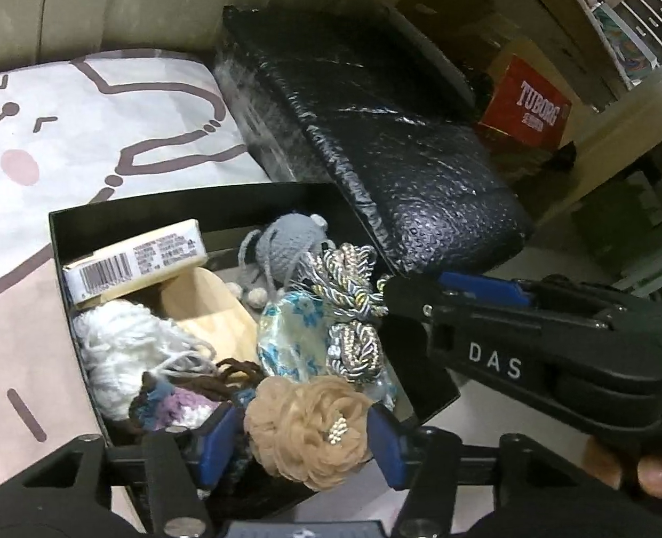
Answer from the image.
the spot at pixel 255,292 distance to camera	27 cm.
the grey crochet toy near 290,240 vs the wooden scoop near 210,315 farther	The grey crochet toy.
the spot at pixel 17,394 distance from the blue floral pouch near 288,336	16 cm.
nearer of the barcoded carton near 133,261 and the blue floral pouch near 288,336	The barcoded carton.
the spot at pixel 541,155 range from camera	60 cm.
the beige fabric flower near 309,429 z-depth	13 cm.
greater camera distance (the spot at pixel 469,126, the spot at pixel 241,262)	The spot at pixel 469,126.
